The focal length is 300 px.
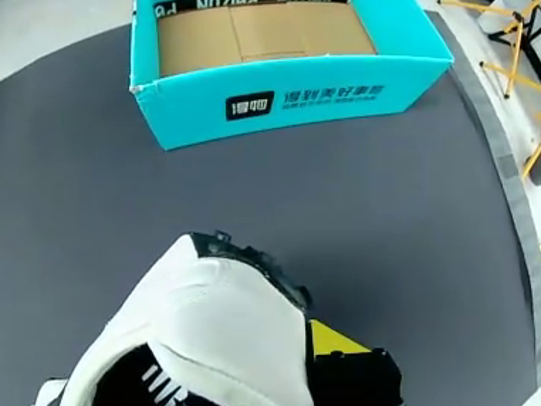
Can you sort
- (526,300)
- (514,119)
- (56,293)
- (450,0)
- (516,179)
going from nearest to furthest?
1. (56,293)
2. (526,300)
3. (516,179)
4. (514,119)
5. (450,0)

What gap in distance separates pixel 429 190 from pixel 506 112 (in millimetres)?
1845

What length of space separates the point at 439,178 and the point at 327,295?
278 millimetres

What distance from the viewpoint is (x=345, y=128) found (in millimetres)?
448

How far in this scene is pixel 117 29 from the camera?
45.0 centimetres

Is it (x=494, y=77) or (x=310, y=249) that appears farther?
(x=494, y=77)

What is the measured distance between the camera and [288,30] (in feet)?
1.567

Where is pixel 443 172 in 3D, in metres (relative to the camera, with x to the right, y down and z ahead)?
(0.298, -0.055, 0.453)

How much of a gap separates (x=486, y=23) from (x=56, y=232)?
2.935 meters

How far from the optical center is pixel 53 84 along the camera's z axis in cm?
41.1

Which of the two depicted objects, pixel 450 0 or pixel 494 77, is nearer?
pixel 494 77

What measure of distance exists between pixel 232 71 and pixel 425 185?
13.79 inches

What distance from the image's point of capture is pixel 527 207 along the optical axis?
18.45 inches

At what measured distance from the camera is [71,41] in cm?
131.7

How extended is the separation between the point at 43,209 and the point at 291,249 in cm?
38.8

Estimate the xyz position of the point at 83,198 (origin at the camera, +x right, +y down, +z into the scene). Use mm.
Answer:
(-277, -9, 377)

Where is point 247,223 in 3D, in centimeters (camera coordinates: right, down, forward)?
(-3.0, 2.7, 39.7)

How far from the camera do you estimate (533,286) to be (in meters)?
0.428

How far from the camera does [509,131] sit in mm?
1486

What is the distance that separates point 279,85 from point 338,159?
6.33 inches

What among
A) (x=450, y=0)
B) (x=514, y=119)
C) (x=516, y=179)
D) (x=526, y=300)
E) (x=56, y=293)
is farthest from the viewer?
(x=450, y=0)

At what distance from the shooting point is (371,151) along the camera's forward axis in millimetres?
444

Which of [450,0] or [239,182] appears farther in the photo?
[450,0]
